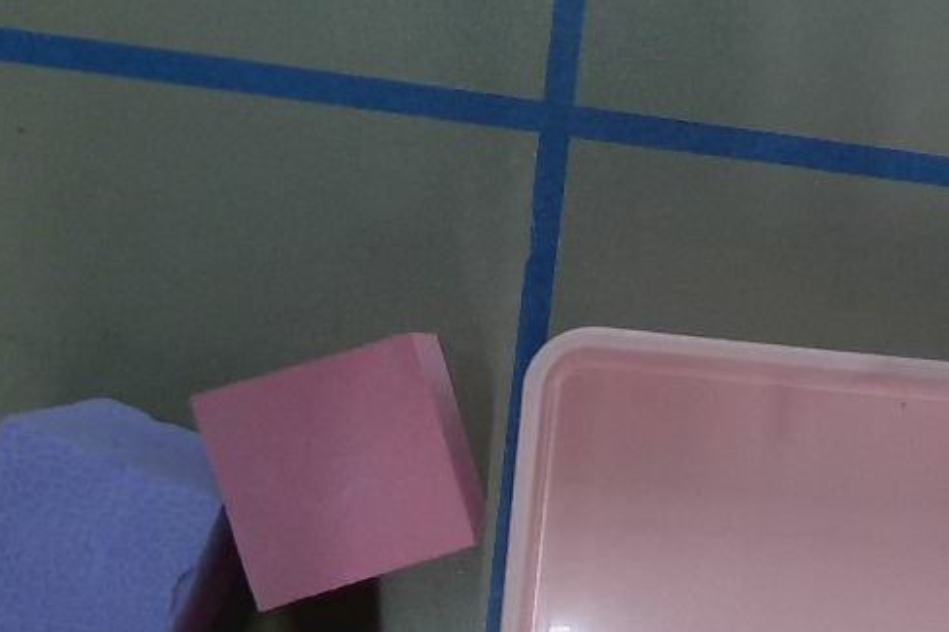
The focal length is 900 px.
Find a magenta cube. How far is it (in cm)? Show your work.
Location: (345, 469)
Edge pixels: (311, 362), (375, 574)
Size in the image = √((375 − 311)² + (574 − 362)²) = 221 px
True size ≈ 5.9 cm
Depth = focal length × true size / size in the image = 900 × 5.9 / 221 = 24.0 cm
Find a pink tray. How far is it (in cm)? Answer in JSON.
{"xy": [854, 611], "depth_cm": 31.2}
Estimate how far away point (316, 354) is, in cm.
29.0
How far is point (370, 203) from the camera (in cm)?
28.8
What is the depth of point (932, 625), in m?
0.315
